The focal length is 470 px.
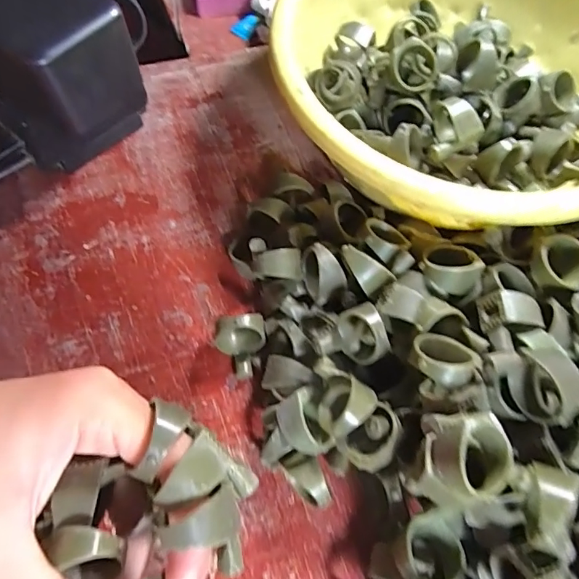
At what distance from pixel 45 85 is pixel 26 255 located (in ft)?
0.327

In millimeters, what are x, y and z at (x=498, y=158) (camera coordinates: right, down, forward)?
(115, -72, 246)

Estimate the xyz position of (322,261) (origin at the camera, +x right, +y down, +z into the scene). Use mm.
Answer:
(16, -14, 222)

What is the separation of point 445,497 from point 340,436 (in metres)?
0.047

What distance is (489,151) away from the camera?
246 mm

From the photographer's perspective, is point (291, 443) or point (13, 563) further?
point (291, 443)

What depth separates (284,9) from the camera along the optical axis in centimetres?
24.9

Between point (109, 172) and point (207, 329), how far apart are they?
0.411 ft

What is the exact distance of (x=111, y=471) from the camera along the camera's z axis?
178 mm

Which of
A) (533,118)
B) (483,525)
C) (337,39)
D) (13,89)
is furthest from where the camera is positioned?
(337,39)

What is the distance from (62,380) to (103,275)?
0.114m

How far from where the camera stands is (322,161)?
304 millimetres

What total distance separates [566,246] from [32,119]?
277mm

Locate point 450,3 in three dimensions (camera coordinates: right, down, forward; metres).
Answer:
(0.120, -0.214, 0.326)

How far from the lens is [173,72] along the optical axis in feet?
1.096

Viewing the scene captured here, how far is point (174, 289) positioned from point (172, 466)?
123 mm

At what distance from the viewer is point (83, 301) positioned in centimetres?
26.3

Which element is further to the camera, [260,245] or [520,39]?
[520,39]

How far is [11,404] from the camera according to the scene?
16.1cm

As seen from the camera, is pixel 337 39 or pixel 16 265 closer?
pixel 16 265

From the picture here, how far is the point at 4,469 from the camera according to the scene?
5.95 inches

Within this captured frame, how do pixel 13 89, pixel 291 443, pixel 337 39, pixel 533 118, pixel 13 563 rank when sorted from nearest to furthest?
pixel 13 563, pixel 291 443, pixel 13 89, pixel 533 118, pixel 337 39

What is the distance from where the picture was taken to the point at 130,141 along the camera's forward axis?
309 mm
